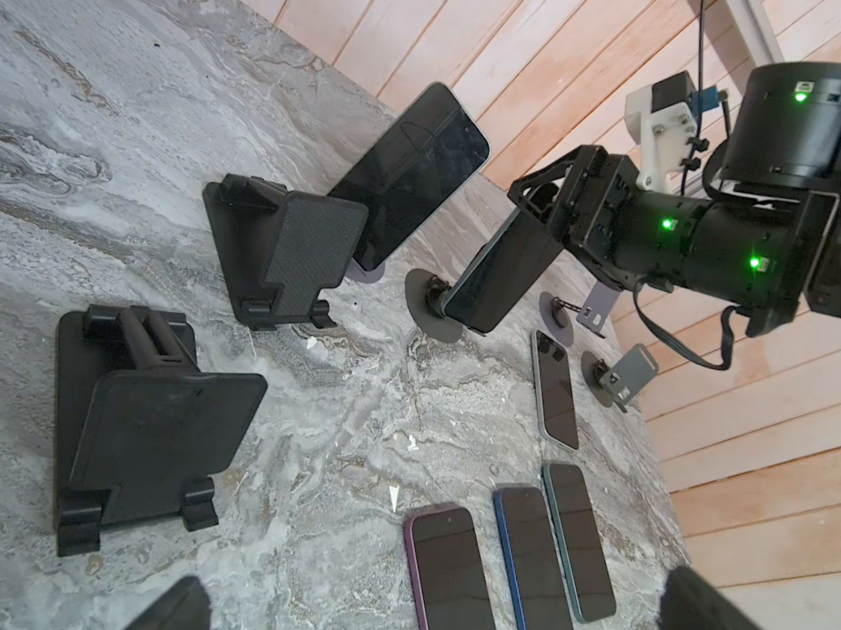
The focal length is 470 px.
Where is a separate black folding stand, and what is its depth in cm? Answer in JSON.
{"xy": [150, 420], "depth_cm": 20.1}
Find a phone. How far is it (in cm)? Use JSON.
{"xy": [454, 610], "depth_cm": 35.4}
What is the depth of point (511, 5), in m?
0.575
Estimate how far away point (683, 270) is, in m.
0.306
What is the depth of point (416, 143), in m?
0.375
